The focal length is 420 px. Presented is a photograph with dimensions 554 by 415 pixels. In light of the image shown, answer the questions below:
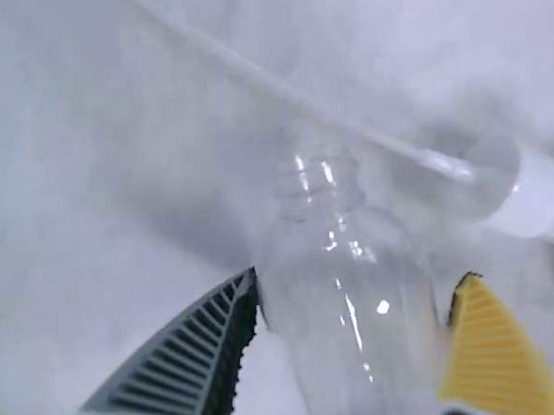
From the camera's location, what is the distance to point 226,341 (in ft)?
0.317

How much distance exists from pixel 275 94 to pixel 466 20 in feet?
0.167

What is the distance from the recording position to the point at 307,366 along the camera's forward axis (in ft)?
0.437

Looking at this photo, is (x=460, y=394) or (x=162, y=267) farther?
(x=162, y=267)

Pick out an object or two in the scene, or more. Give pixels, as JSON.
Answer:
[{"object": "clear bottle", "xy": [344, 291]}]

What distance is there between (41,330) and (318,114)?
4.36 inches

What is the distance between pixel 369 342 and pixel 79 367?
96 mm

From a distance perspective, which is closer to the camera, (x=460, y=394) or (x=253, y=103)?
(x=460, y=394)

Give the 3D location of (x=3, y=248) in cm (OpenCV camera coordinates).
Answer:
(-8.1, 1.2, 12.8)

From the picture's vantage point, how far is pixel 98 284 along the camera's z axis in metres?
0.132

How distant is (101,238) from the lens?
127 millimetres

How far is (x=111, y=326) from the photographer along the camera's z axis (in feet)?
0.452

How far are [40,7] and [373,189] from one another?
0.096m

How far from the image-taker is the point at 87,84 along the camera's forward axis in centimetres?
11.1

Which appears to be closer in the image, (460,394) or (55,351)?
(460,394)

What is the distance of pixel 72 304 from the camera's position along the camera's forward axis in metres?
0.135

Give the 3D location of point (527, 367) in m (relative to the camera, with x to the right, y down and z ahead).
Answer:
(0.049, 0.032, 0.083)

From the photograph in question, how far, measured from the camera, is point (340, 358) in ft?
0.431
